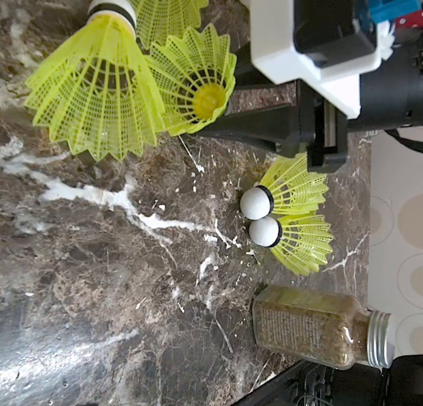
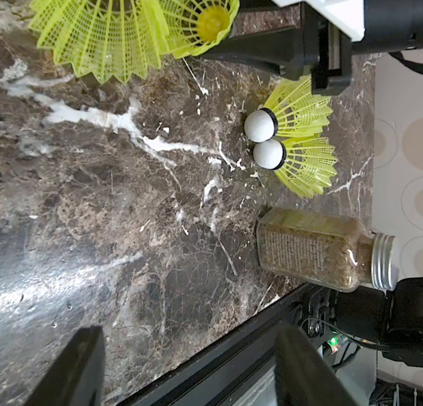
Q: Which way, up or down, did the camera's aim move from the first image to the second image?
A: down
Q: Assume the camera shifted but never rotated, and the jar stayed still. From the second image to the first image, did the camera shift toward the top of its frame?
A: yes
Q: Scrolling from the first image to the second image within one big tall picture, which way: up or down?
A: down
